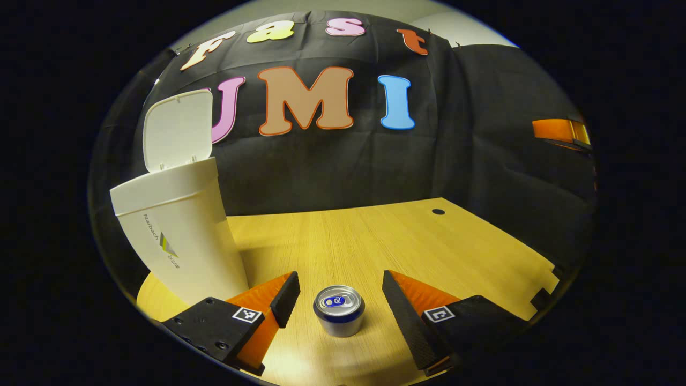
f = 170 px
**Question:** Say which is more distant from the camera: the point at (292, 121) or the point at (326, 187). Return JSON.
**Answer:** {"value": "point at (326, 187)"}

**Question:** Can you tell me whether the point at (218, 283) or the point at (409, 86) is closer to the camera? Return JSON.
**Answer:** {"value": "point at (218, 283)"}

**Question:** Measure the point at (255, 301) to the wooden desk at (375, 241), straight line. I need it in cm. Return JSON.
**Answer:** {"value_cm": 40.0}

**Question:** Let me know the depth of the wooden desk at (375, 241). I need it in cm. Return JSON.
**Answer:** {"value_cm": 44.5}

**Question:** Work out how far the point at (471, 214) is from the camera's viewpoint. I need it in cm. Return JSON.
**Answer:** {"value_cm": 53.6}

